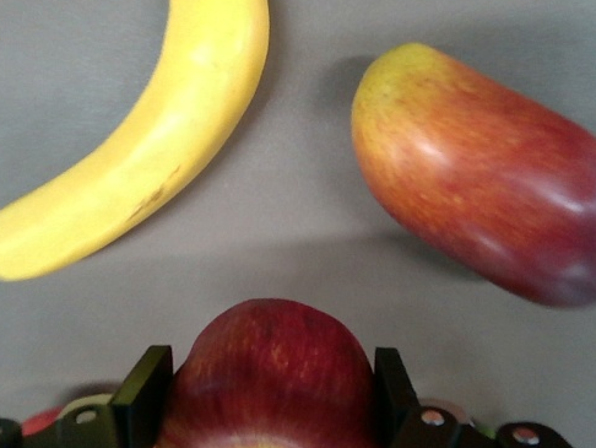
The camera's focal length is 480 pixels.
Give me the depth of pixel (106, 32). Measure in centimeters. 20.8 centimeters
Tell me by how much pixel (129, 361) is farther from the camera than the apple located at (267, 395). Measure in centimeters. 12.1 centimeters
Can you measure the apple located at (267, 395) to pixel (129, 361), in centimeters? 14.7 centimeters
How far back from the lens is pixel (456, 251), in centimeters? 17.1 centimeters
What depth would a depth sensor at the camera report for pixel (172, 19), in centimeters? 17.5 centimeters
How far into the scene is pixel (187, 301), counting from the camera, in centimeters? 23.9 centimeters
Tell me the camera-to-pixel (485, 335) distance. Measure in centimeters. 22.9 centimeters
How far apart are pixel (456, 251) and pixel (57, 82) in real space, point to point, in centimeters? 18.9 centimeters
